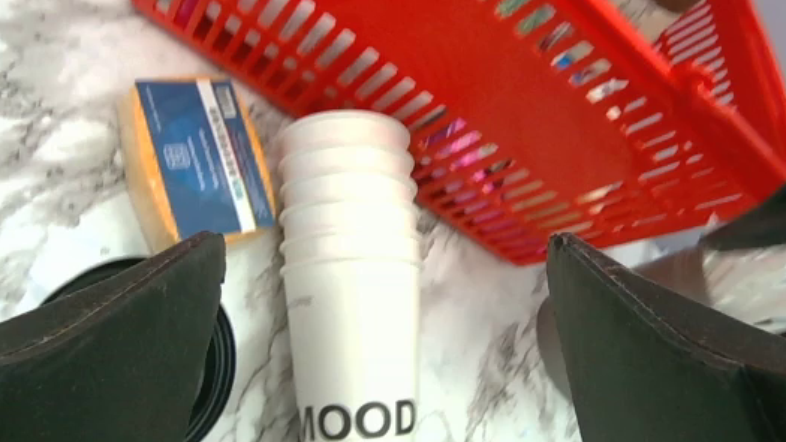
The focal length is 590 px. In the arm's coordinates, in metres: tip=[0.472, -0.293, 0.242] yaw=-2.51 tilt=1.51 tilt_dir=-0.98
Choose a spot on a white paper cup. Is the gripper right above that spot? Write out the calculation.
White paper cup: at (352, 309)
Spot straight below the gripper: (127, 413)
Error right in the image ≈ 0.083 m
Error up in the image ≈ 0.053 m
Image right, in the arm's axes = (cos(yaw), sin(yaw)) = (cos(-2.51), sin(-2.51)) = (-0.807, -0.590)
Image up, in the arm's axes = (-sin(yaw), cos(yaw)) = (0.590, -0.807)
Move = error right * image right + error up * image up = 0.083 * (-0.807, -0.590) + 0.053 * (0.590, -0.807) = (-0.036, -0.092) m
Goal = tip + move = (0.472, -0.293) + (-0.036, -0.092) = (0.436, -0.385) m
Length of the move = sqrt((-0.036)^2 + (-0.092)^2) = 0.099 m
Lined up (within 0.02 m)? 0.099 >= 0.02, so no
